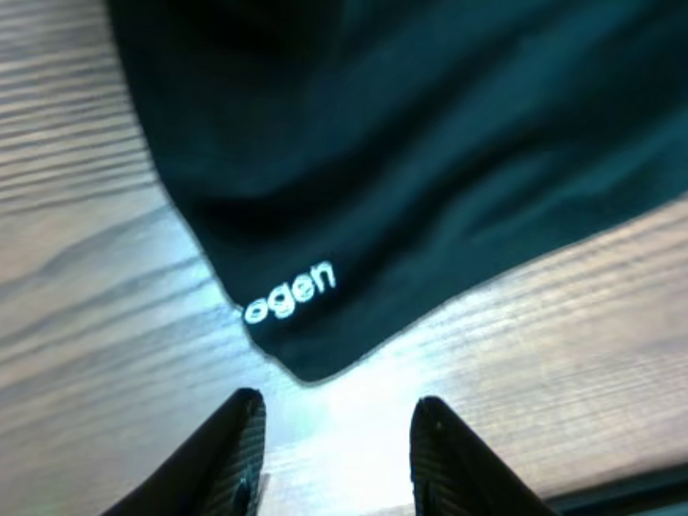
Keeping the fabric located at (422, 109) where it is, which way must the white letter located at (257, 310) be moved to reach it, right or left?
right
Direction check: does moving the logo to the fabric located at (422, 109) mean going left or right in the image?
right
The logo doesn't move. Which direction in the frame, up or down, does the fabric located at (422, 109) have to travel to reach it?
down
